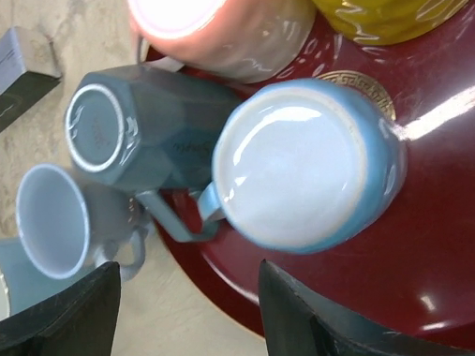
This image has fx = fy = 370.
[request] Which side of the frame, right or left, would you cut away to lose the light blue mug near 2,283 while keeping the dark grey mug near 145,124?
[reply] Left
[request] In a left-right mirrored copy of the photo, which side of the light blue mug near 2,283 is the dark grey mug near 145,124 on, right or left?
[reply] Left
[request] Which of the light blue mug near 2,283 or the dark grey mug near 145,124 has the larger y coordinate if y increases upward in the image?
[reply] The dark grey mug
[request] Would a stick that only spans the distance from the camera to the dark grey mug near 145,124 be long enough to touch the light blue mug near 2,283 from the camera?
[reply] No
